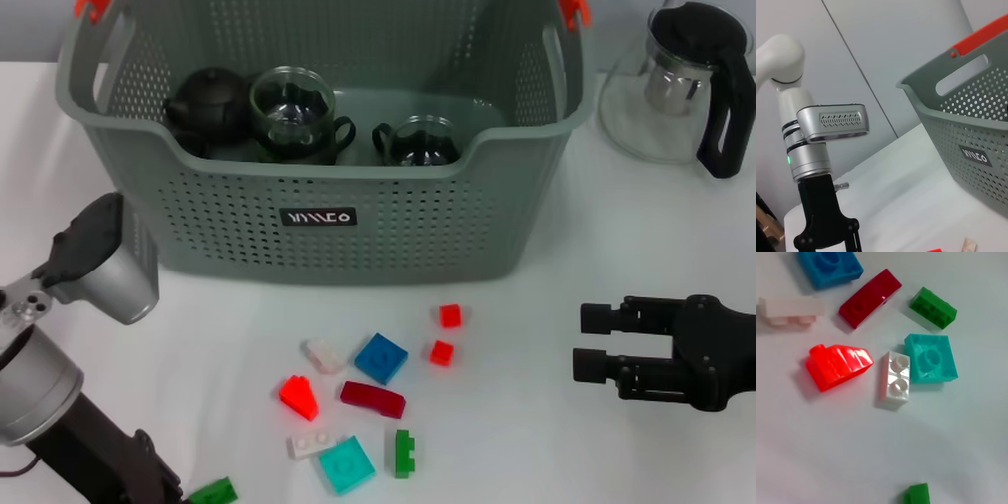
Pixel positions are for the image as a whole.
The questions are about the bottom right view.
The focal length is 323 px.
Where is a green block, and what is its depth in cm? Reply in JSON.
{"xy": [917, 497], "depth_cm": 18.5}
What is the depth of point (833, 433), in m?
0.179
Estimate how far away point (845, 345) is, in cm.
18.3
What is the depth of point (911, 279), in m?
0.246
